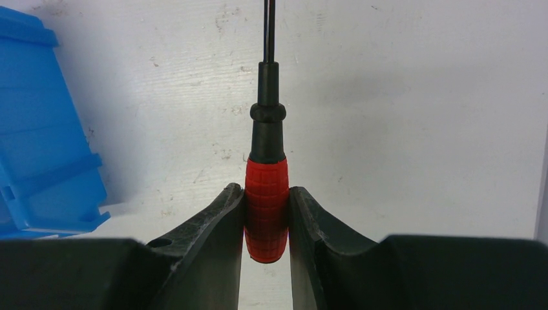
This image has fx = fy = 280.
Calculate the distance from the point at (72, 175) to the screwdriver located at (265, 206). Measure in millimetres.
251 millimetres
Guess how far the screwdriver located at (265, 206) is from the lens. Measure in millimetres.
128 millimetres
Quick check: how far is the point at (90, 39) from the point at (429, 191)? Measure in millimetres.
406 millimetres
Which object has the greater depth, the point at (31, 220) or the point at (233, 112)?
the point at (233, 112)
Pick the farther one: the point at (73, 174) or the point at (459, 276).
the point at (73, 174)
